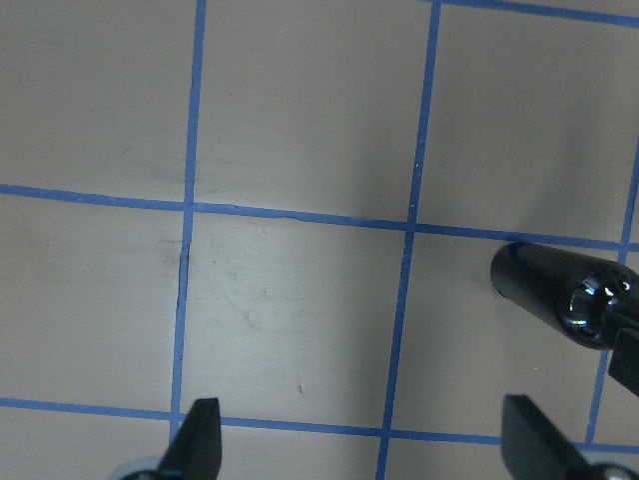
Q: Find the distance between pixel (47, 195) and the camera. A rough figure will do.
A: 0.49 meters.
Q: Using depth, how far is pixel (383, 315) from pixel (435, 70)? A rough figure will do.
A: 0.27 meters.
Q: Checking: how far is pixel (383, 315) from my camera right now? A rough figure will do.
A: 0.52 meters.
Q: How far does pixel (520, 111) lie from the point of view of this shot? A rough figure will do.
A: 0.49 meters.
Q: From the camera, how far is pixel (236, 221)? A rough figure will do.
A: 0.50 meters.
Q: Straight-line distance, pixel (47, 195) to pixel (236, 221)? A rough figure will do.
A: 0.20 meters.
